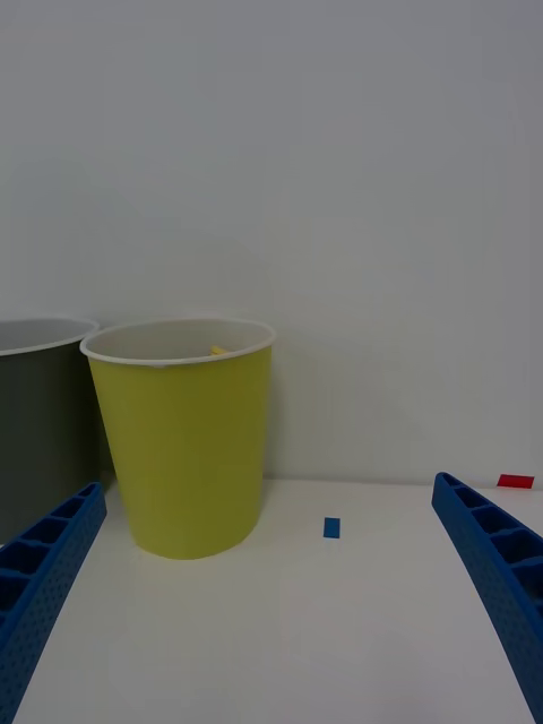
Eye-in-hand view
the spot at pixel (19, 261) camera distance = 571mm
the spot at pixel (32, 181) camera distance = 535mm
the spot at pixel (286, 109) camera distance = 477mm
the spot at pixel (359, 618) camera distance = 398mm
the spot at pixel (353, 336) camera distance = 550mm
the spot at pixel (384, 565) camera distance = 462mm
